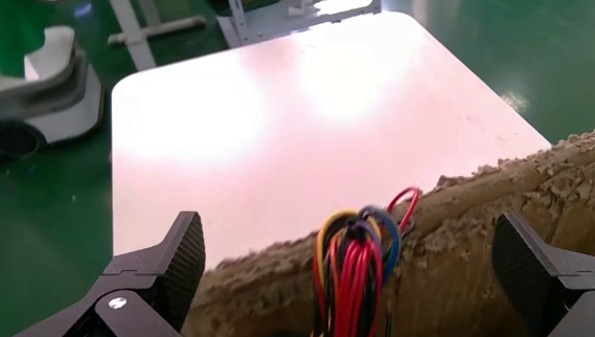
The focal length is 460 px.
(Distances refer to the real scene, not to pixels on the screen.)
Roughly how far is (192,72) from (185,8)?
2.025 m

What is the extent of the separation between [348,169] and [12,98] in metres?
1.593

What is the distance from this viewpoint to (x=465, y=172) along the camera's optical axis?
56.7cm

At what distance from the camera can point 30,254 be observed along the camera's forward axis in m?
1.552

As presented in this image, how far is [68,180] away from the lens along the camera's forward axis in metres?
1.796

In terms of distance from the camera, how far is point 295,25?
155.4 cm

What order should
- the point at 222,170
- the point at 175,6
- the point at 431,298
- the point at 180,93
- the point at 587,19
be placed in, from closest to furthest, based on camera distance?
the point at 431,298 → the point at 222,170 → the point at 180,93 → the point at 587,19 → the point at 175,6

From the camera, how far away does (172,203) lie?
605 millimetres

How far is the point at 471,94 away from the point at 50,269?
1.409 m

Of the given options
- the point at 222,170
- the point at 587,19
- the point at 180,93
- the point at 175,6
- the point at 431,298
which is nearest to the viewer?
the point at 431,298

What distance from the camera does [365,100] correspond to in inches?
27.59

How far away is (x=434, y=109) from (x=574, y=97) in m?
1.412

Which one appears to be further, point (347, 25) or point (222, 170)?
point (347, 25)

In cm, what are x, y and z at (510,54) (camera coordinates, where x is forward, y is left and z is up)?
(202.1, -95.2, 50.5)

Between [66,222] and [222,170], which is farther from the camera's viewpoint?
[66,222]

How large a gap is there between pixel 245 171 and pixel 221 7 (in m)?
1.170

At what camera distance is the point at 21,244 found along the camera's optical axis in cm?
159.6

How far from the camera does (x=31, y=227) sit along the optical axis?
5.388 ft

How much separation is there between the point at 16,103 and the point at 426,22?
1.875 metres

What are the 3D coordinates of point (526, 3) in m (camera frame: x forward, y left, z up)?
(2.329, -1.173, 0.842)

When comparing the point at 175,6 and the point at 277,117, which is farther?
the point at 175,6

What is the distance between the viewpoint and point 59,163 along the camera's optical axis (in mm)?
1878

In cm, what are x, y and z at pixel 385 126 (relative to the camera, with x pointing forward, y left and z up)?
(65.3, -12.6, 6.0)
